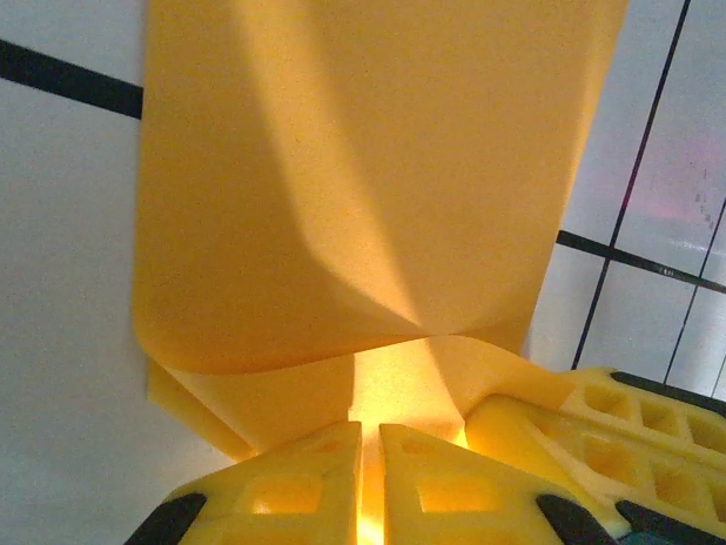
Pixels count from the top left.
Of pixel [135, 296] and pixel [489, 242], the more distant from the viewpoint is pixel [489, 242].
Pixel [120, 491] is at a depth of 70 millimeters.
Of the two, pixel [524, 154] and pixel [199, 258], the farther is pixel [524, 154].
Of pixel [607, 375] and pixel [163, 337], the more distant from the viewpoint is pixel [607, 375].
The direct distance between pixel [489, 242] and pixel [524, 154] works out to 23 millimeters.
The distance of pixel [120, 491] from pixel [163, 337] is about 25 millimeters.
